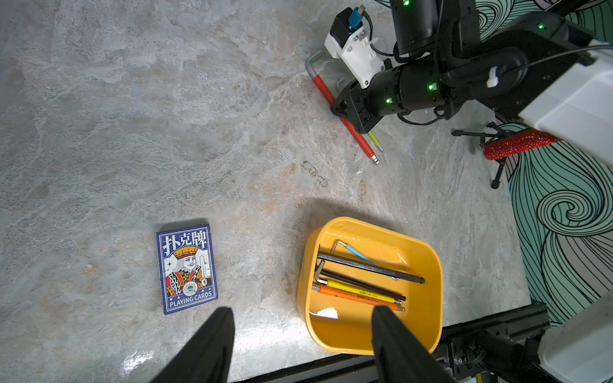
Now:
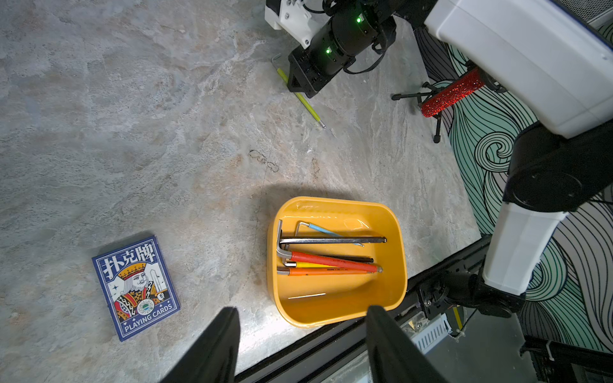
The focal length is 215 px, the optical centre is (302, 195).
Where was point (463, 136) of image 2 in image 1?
[526, 187]
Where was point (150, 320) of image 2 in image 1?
[191, 302]
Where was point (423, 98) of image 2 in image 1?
[487, 139]
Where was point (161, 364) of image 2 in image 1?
hidden
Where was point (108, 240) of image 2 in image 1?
[170, 219]
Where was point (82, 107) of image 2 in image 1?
[173, 98]
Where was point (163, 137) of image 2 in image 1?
[231, 135]
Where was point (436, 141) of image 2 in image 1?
[494, 186]
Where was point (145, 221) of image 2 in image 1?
[202, 209]
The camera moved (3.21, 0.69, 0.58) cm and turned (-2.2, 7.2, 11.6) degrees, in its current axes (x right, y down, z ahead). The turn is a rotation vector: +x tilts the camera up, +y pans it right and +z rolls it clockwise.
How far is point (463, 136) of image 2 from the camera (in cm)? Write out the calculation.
Match in image 1: (526, 187)
Lens distortion: small
Corrected for the turn = (526, 187) rotated by (2.2, -7.2, -11.6) degrees = (471, 142)
Disparity in x = 471 - 463 = 8 px, too small to triangulate
Estimated depth ~ 68.4 cm
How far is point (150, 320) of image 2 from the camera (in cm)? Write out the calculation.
Match in image 1: (191, 302)
Lens distortion: small, but non-square pixels can throw off triangulation
Estimated depth ~ 24.1 cm
